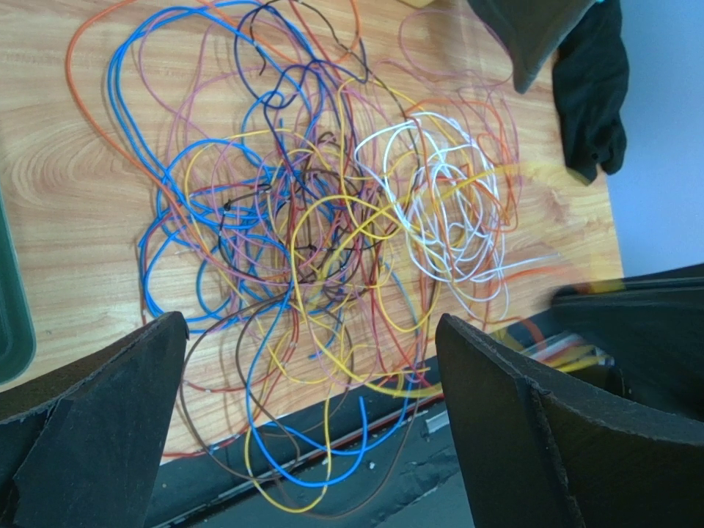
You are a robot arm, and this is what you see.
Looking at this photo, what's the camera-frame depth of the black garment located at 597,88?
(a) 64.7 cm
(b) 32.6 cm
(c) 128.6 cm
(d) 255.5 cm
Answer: a
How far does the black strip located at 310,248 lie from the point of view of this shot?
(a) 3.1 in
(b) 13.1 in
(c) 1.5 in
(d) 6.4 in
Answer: b
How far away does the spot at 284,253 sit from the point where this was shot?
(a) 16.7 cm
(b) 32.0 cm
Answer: b
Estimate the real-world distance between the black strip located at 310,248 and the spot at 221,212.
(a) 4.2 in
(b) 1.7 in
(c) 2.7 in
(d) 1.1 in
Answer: c
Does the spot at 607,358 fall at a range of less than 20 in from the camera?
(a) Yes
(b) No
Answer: a
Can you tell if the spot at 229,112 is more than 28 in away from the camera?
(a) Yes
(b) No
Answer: b
